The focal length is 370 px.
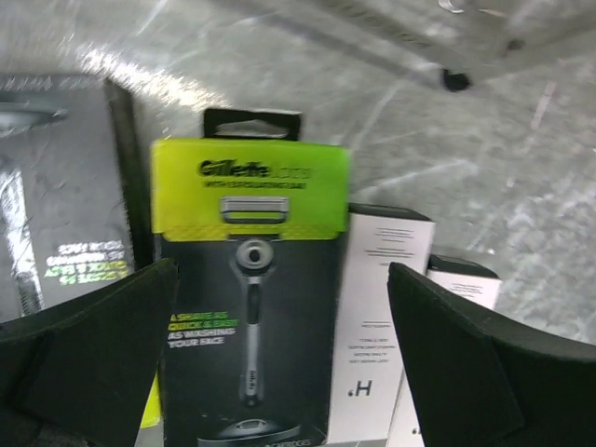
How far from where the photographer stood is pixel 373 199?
0.844ft

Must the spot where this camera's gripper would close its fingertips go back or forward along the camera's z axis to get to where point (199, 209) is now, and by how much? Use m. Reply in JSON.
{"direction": "forward", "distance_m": 0.030}

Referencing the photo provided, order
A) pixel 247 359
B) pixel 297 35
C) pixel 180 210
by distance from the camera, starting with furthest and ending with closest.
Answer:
pixel 297 35, pixel 247 359, pixel 180 210

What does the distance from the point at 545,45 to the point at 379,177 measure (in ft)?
0.518

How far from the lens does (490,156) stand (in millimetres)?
272

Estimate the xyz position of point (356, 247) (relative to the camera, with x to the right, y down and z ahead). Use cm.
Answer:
(3.6, 1.3, 22.3)

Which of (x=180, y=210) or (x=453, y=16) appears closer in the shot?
(x=180, y=210)

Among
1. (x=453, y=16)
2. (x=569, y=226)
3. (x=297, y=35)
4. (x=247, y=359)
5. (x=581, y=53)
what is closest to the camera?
(x=247, y=359)

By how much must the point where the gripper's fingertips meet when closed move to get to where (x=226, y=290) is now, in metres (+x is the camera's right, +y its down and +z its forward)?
(-0.031, 0.016, 0.041)

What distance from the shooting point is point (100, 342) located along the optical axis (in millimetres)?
91

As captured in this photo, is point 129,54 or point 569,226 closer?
point 129,54

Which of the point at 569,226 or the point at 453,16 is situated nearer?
the point at 453,16

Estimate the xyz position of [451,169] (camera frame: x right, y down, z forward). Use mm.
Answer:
(113, -42, 267)

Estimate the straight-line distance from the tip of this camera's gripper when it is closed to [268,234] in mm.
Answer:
43

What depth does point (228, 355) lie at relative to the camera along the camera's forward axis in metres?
0.198

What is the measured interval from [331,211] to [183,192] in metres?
0.076

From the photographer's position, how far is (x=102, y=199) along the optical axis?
0.546 feet

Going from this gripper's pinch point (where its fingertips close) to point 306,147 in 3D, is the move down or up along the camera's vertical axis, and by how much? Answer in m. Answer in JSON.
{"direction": "up", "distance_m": 0.057}

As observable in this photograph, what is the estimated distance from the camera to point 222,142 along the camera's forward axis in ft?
0.576

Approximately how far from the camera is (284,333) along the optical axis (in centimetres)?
20.3

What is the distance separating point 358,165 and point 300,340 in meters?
0.121

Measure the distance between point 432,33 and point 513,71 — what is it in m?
0.072

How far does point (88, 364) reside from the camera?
8.5 centimetres

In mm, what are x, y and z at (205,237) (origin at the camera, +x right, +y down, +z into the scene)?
(-46, 6, 183)

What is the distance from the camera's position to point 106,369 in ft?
0.308

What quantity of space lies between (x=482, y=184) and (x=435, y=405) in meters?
0.221

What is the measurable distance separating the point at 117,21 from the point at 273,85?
92 mm
